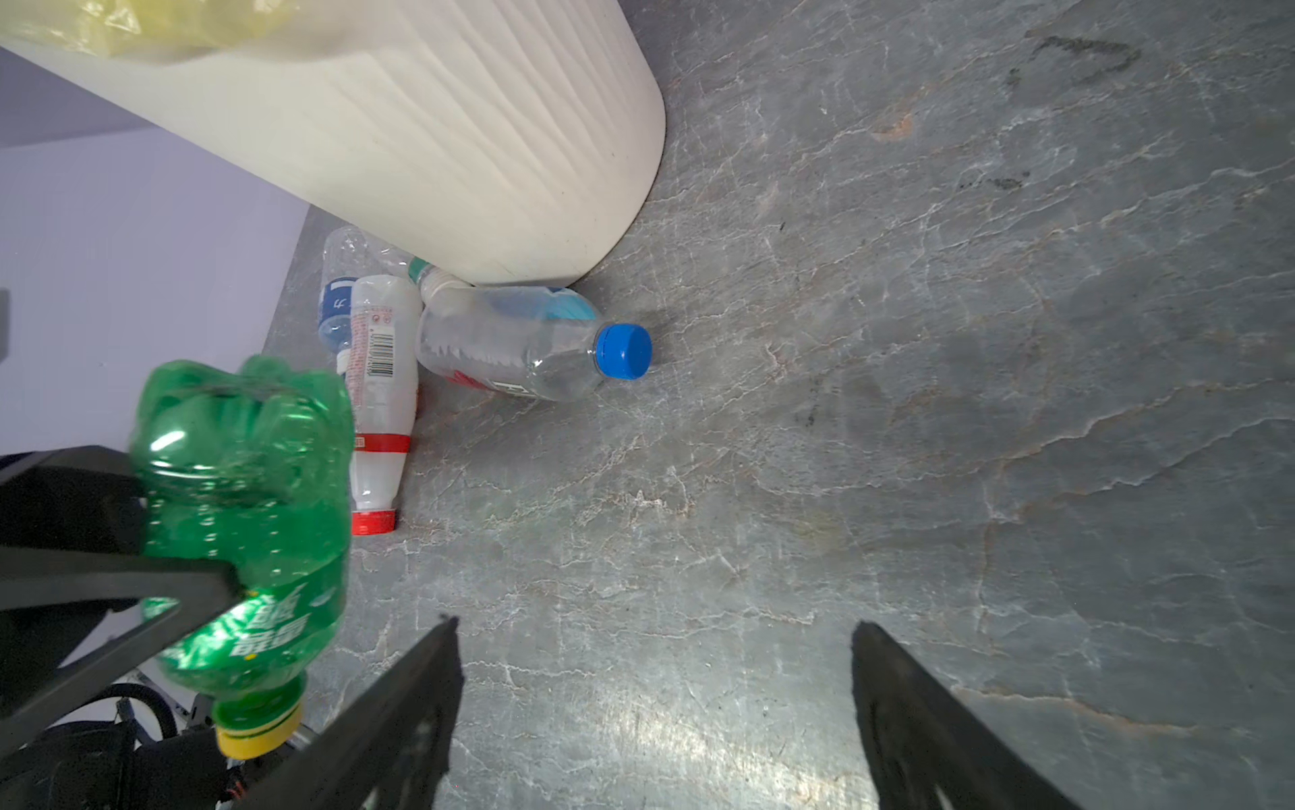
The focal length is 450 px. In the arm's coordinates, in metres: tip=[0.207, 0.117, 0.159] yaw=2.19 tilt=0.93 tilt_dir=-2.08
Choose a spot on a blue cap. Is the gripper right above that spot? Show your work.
Blue cap: pixel (625, 353)
Where the gripper would land: (805, 599)
Gap right in the picture ≈ -0.075 m
Gap up in the picture ≈ 0.120 m
Picture right, in the arm's axes = (cos(yaw), sin(yaw)) = (cos(2.19), sin(2.19)) = (-0.580, 0.814)
Picture up, in the arm's axes = (-sin(yaw), cos(yaw)) = (-0.814, -0.580)
Move = gap right × picture right + gap up × picture up = -0.075 × (-0.580, 0.814) + 0.120 × (-0.814, -0.580) = (-0.054, -0.131) m
New position = tip + move = (0.207, 0.117) + (-0.054, -0.131) = (0.153, -0.014) m
Length of the move = √((-0.054)² + (-0.131)²) = 0.142 m
Lined up (within 0.02 m)? 0.142 ≥ 0.02, so no
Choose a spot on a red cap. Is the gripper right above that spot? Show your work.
Red cap: pixel (374, 523)
Where the gripper would land: (805, 599)
Gap right in the picture ≈ -0.330 m
Gap up in the picture ≈ 0.046 m
Picture right, in the arm's axes = (cos(yaw), sin(yaw)) = (cos(2.19), sin(2.19)) = (-0.580, 0.814)
Picture up, in the arm's axes = (-sin(yaw), cos(yaw)) = (-0.814, -0.580)
Move = gap right × picture right + gap up × picture up = -0.330 × (-0.580, 0.814) + 0.046 × (-0.814, -0.580) = (0.154, -0.295) m
New position = tip + move = (0.207, 0.117) + (0.154, -0.295) = (0.361, -0.178) m
Length of the move = √(0.154² + (-0.295)²) = 0.333 m
Lined up (within 0.02 m)? 0.333 ≥ 0.02, so no
